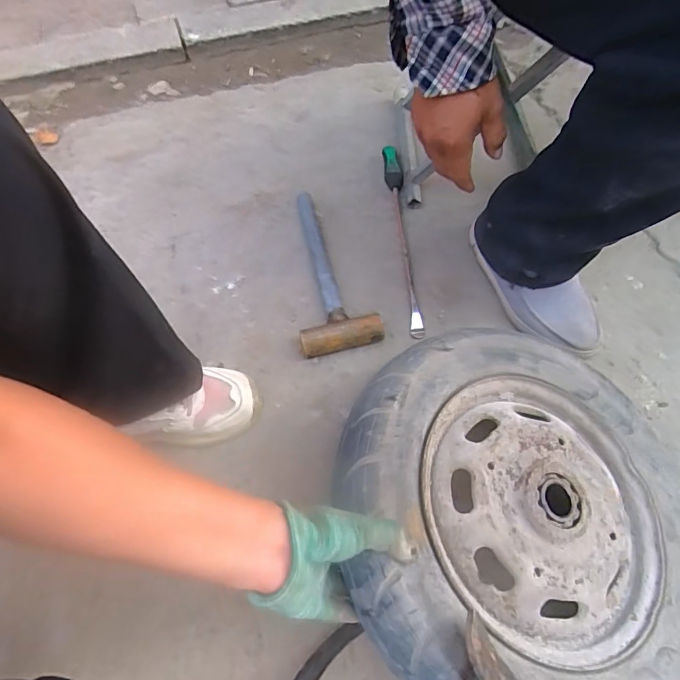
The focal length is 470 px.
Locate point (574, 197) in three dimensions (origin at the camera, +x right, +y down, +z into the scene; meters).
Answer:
(0.250, -0.153, 0.503)

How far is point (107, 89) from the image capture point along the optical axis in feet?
3.145

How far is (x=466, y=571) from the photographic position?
42.0cm

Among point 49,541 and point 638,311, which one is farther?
point 638,311

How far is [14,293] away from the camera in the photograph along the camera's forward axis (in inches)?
10.46

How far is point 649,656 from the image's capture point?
41.2 centimetres

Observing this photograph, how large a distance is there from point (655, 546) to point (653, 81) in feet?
1.428

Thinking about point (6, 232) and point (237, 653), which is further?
point (237, 653)

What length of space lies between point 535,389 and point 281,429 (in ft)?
1.081

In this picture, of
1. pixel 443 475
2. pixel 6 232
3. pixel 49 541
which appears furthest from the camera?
pixel 443 475

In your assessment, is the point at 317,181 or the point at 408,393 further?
the point at 317,181

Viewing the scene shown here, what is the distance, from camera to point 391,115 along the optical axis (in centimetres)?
88.7

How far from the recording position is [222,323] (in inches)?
28.01

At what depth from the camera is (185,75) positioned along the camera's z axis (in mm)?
984

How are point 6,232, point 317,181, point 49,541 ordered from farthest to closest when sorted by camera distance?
point 317,181
point 49,541
point 6,232

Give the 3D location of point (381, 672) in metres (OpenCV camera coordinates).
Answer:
(0.044, 0.353, 0.499)

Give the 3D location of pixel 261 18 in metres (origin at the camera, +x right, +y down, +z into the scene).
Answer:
(-0.166, -0.684, 1.000)

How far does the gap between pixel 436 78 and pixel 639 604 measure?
53.5cm

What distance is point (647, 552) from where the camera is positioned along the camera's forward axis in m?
0.478

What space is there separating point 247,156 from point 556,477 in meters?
0.731

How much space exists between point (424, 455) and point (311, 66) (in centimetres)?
89.3

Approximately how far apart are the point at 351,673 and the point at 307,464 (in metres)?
0.238

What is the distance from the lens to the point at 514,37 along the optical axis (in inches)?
40.19
